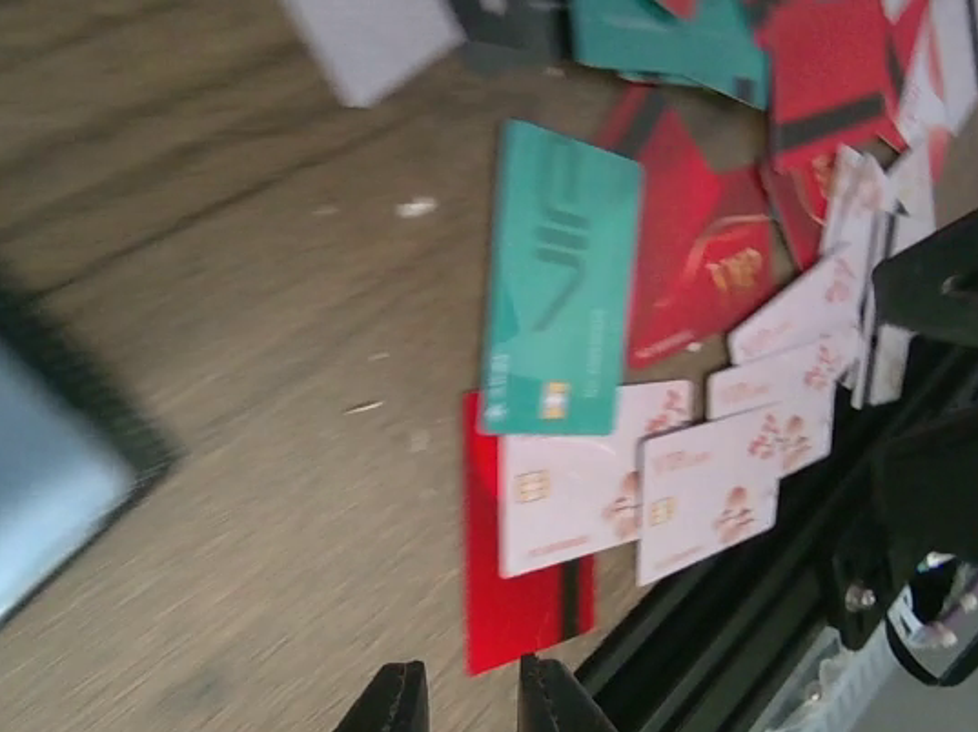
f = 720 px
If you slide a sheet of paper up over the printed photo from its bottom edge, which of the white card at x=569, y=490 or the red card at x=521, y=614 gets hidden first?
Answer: the red card
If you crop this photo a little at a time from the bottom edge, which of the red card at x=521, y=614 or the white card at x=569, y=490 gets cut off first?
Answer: the red card
